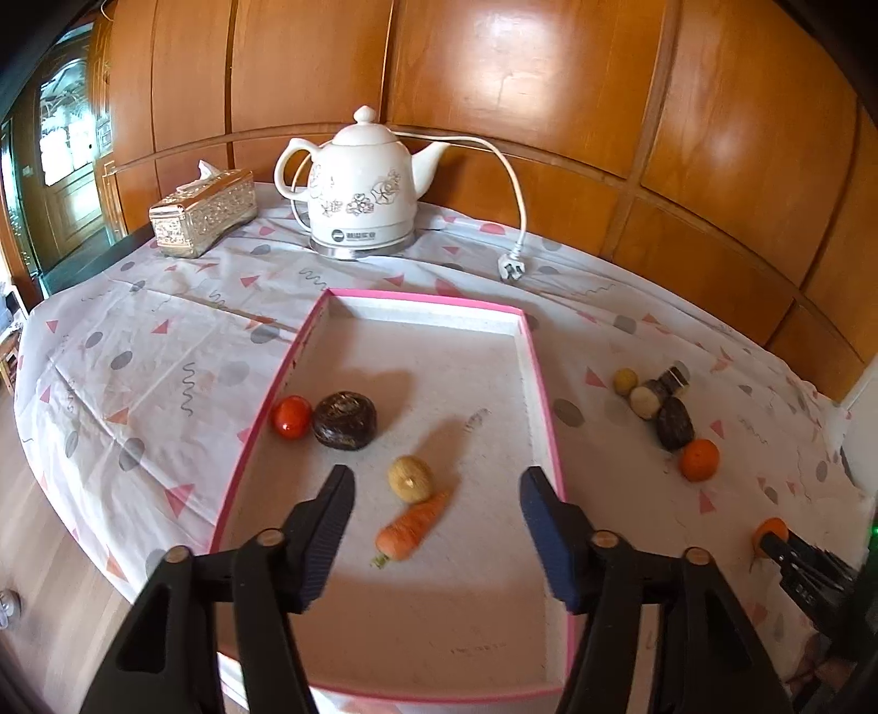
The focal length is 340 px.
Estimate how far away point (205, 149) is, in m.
0.493
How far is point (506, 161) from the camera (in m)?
0.345
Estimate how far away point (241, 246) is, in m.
0.413
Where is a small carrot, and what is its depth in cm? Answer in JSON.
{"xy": [410, 531], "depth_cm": 16.5}
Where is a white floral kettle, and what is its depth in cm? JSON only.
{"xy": [360, 190], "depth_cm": 34.0}
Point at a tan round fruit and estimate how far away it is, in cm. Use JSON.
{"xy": [410, 479], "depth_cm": 18.4}
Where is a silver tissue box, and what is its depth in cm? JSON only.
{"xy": [203, 220], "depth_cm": 38.1}
